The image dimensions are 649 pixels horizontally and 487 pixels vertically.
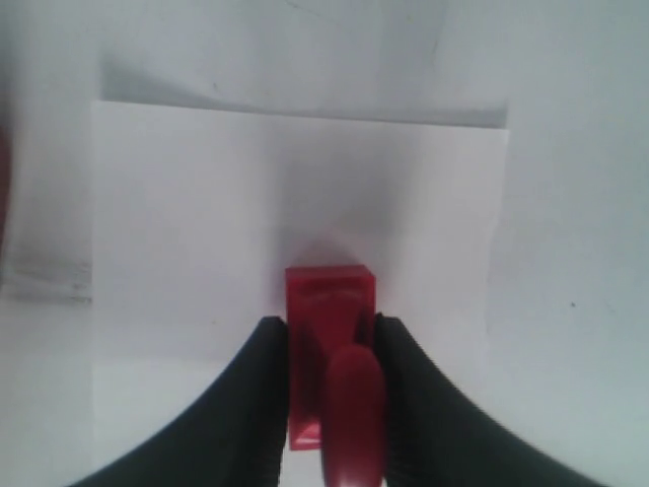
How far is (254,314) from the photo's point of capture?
117 mm

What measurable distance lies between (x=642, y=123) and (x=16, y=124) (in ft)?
0.47

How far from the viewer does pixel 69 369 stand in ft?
0.37

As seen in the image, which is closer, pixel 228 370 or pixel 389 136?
pixel 228 370

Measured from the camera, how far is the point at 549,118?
0.12 meters

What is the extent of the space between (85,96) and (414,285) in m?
0.09

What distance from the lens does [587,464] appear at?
0.13 metres

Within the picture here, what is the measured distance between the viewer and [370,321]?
11.2cm

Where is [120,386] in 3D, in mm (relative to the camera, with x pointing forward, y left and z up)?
(115, 46, -38)

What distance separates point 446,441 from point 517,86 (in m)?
0.08

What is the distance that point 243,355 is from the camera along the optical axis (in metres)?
0.10

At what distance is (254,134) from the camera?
0.11m

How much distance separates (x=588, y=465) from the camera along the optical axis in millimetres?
134

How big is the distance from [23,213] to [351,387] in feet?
0.26

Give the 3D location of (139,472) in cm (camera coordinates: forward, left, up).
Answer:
(6.1, 2.2, -3.0)

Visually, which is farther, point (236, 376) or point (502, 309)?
point (502, 309)

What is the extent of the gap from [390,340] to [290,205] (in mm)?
38

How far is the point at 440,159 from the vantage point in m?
0.12

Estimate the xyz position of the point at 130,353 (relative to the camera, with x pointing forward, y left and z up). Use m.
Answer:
(0.115, 0.044, -0.030)

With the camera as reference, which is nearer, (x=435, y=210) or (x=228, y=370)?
(x=228, y=370)

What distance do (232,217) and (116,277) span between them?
0.095 feet
